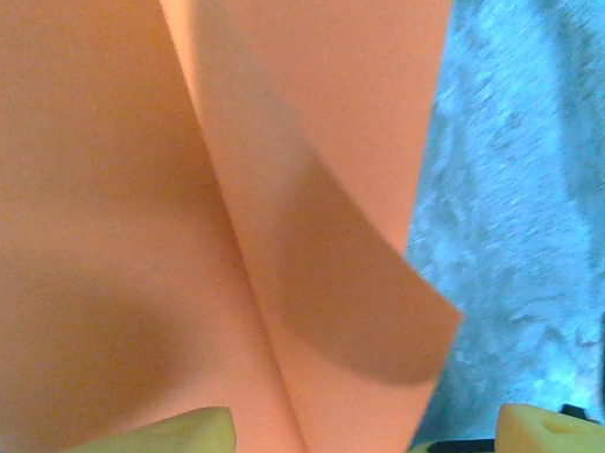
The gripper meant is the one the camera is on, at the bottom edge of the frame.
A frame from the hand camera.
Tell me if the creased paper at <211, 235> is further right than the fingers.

no

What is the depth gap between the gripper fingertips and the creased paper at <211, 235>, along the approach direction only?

0.8 in

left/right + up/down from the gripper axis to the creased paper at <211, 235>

left by 1.3 in / up by 1.4 in

